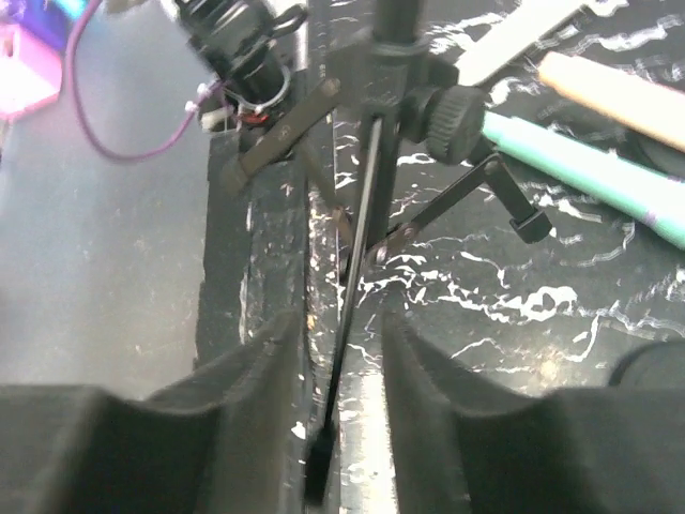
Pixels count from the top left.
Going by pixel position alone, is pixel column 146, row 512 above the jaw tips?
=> No.
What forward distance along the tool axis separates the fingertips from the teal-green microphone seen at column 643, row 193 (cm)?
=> 16.4 centimetres ahead.
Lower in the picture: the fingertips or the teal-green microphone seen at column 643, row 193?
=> In the picture, the fingertips appear lower than the teal-green microphone seen at column 643, row 193.
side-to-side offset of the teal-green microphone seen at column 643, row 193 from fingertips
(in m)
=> Should be 0.231 metres right.
